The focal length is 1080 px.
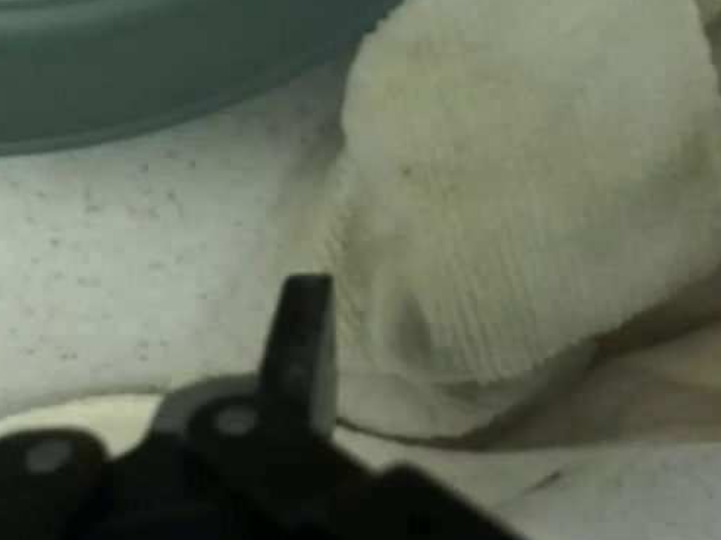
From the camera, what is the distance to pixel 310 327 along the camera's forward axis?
0.141 metres

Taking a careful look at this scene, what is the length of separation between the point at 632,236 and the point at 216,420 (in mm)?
76

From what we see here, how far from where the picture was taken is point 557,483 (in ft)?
0.858

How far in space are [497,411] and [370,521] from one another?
10.4cm

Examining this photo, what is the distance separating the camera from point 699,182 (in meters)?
0.159

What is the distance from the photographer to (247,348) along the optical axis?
0.825 ft

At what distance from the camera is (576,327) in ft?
0.567

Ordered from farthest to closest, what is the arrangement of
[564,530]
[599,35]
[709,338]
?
1. [564,530]
2. [709,338]
3. [599,35]

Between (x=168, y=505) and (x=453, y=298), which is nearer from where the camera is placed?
(x=168, y=505)

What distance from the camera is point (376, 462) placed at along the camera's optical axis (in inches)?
8.38

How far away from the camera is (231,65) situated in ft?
0.569

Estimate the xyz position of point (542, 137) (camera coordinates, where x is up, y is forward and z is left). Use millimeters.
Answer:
(20, 156, -27)

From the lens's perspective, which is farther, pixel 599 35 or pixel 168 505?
pixel 599 35

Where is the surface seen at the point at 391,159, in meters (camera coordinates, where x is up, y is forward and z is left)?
(0.017, 0.166, -0.005)

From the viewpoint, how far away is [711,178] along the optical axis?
6.27 inches

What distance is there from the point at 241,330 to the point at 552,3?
0.123 meters

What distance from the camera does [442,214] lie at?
0.166 meters

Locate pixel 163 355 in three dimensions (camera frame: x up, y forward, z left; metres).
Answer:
(-0.020, 0.256, 0.046)

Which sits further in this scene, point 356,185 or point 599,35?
point 356,185

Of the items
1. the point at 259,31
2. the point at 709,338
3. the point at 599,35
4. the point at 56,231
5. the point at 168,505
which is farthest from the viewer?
the point at 56,231

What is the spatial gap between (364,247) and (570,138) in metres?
0.043

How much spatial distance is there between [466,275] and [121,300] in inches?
4.13
